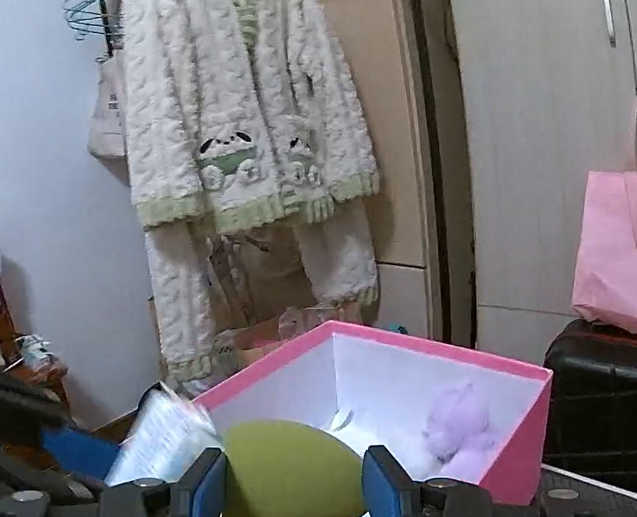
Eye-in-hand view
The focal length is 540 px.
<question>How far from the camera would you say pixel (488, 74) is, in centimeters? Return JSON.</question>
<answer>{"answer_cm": 102.7}</answer>
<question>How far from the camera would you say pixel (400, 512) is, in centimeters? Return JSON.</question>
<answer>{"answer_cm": 10.1}</answer>
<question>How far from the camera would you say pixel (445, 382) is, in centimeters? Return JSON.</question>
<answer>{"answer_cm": 42.1}</answer>
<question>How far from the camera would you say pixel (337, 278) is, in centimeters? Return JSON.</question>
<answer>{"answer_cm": 138.9}</answer>
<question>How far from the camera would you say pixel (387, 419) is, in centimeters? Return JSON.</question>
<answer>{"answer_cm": 47.2}</answer>
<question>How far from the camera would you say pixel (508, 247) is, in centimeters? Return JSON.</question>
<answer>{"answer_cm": 110.2}</answer>
